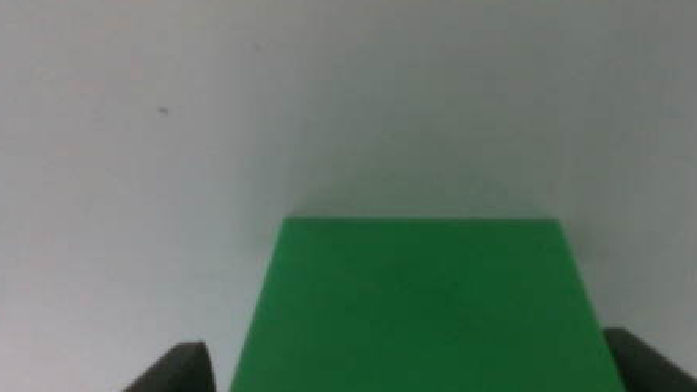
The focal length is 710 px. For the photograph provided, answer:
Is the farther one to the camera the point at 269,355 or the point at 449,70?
the point at 449,70

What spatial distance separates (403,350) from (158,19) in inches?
2.56

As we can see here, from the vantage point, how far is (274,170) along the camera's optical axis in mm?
126

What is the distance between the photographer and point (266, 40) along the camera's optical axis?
0.381 ft

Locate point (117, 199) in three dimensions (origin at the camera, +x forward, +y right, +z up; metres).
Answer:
(0.130, -0.041, -0.001)

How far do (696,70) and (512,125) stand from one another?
30 millimetres

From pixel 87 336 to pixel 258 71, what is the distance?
66 millimetres

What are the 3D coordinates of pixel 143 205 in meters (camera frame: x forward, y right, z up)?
(0.130, -0.037, -0.002)

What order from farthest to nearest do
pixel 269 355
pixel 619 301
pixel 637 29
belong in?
pixel 619 301 > pixel 637 29 > pixel 269 355

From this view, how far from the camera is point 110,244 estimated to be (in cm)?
13.4

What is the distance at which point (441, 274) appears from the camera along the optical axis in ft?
0.371

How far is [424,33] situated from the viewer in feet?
0.375

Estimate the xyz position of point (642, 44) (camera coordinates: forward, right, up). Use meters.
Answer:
(0.113, 0.047, 0.024)

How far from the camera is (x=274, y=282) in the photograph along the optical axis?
0.106 meters

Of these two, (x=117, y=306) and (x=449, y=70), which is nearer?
(x=449, y=70)

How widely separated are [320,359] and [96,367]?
0.244 feet

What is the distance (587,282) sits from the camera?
0.132m

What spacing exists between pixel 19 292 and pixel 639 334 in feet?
0.393

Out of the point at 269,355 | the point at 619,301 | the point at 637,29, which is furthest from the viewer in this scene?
the point at 619,301

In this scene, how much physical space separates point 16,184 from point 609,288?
0.110 m

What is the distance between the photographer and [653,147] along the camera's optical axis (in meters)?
0.119

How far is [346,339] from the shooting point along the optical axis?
0.095 metres

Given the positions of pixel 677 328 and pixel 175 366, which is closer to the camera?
pixel 175 366
